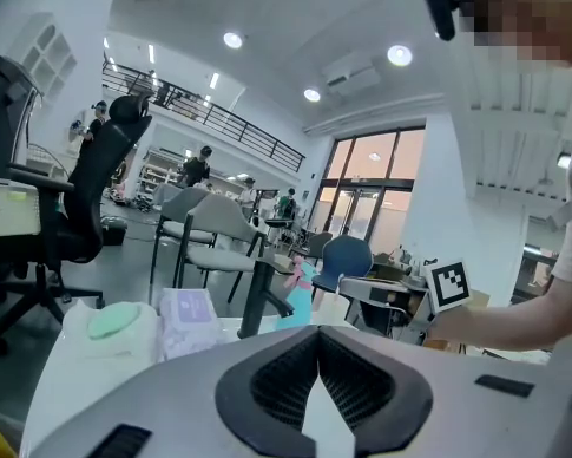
> Please report the distance between the lens and the spot at x=421, y=106. (Unit: meters)
3.28m
> what is distance of the spot at x=472, y=223 to the camera
(Unit: meters)
2.18m
> Compute the depth difference, the spot at x=380, y=235 minus the spot at x=298, y=234. (Unit: meters)
1.09m
> Between the spot at x=157, y=162 and the spot at x=313, y=129, what's closest to the camera?
the spot at x=157, y=162
> Find the distance between the spot at x=416, y=302 and the camera. (Unit: meters)
0.20m
> Not the pixel distance, the real one: how far is the spot at x=157, y=162 from the spot at x=416, y=302 in meters?
7.36m
> How far are the spot at x=380, y=235 and the spot at x=313, y=129 from each other in meters?
4.80m
